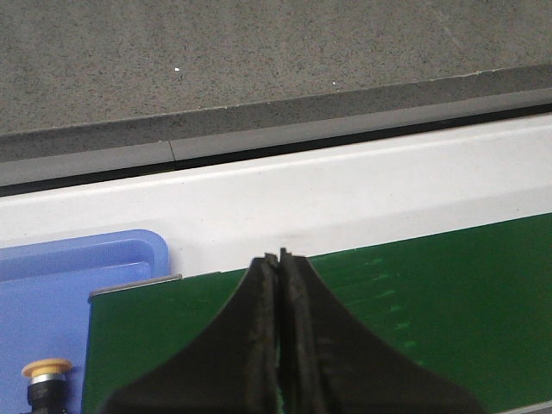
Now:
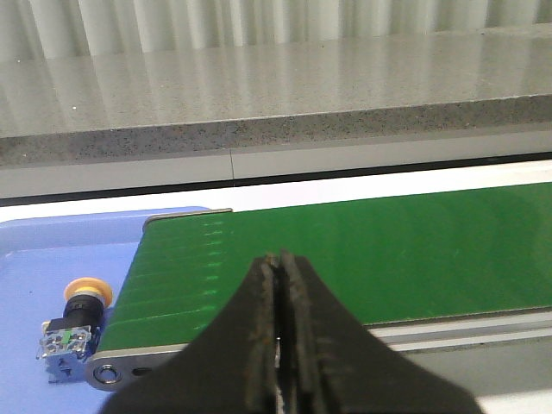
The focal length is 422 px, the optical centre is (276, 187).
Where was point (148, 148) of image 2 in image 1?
[71, 147]
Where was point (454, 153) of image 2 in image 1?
[407, 122]
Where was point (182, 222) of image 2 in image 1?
[129, 299]
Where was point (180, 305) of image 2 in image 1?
out of view
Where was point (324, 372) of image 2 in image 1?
on the gripper
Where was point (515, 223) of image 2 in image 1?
[453, 295]
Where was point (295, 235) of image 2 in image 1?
hidden
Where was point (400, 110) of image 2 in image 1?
[355, 94]
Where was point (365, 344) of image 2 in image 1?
on the gripper
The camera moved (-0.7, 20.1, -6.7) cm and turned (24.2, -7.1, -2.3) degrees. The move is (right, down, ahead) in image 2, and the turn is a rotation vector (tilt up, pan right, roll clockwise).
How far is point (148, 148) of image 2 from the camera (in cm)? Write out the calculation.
In image 1: (71, 147)
Lens distortion: small
Without the rotation = (71, 147) rotated by (-24.2, 7.1, 2.3) degrees = (123, 321)
Disparity in y = 321 − 148 = 173 px
Pixels from centre = 321 − 187 = 134 px
Depth = (focal length × move down − pixels from centre × move ahead) / disparity = (422 × 20.1 − 134 × (-6.7)) / 173 = (8482.2 − (-897.8)) / 173 = 9380 / 173 = 54.2 cm
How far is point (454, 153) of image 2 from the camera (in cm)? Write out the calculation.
In image 1: (407, 122)
Lens distortion: small
Without the rotation = (407, 122) rotated by (-24.2, 7.1, 2.3) degrees = (471, 312)
Disparity in y = 312 − 153 = 159 px
Pixels from centre = 312 − 187 = 125 px
Depth = (focal length × move down − pixels from centre × move ahead) / disparity = (422 × 20.1 − 125 × (-6.7)) / 159 = (8482.2 − (-837.5)) / 159 = 9319.7 / 159 = 58.6 cm
